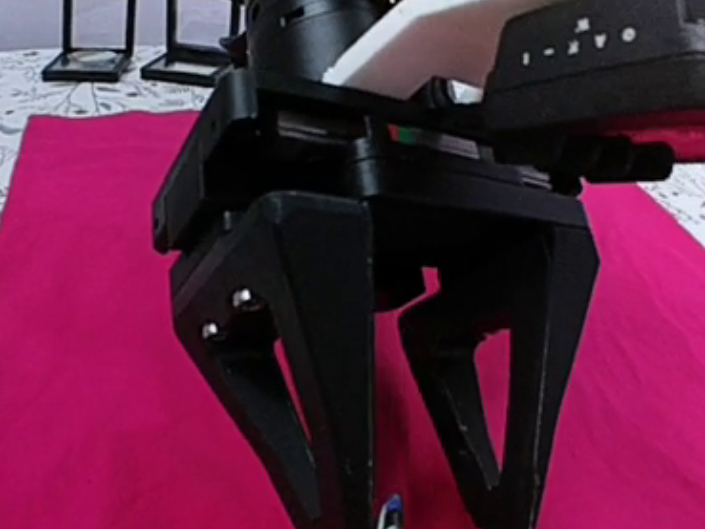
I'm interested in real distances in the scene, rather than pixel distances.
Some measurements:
Point (226, 522) and point (188, 69) are 471 mm apart.
The distance from the camera to point (644, 190) is 510 mm.
A straight line from point (121, 10) to point (81, 100) would be 141 mm long.
Measured in 3D, the distance from point (448, 436) to point (404, 453) is 49 mm.
